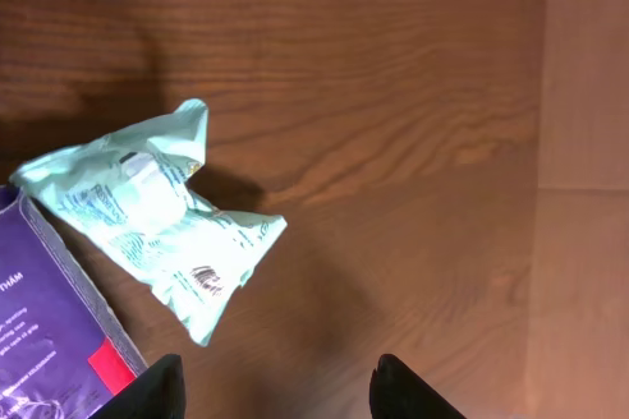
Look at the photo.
Estimate how much forward motion is left before the fingertips come level with the purple pack seen at (0, 353). (in inches) Leave out the unit. 1.2
For the next grasp on the purple pack seen at (0, 353), shift left or shift right? left
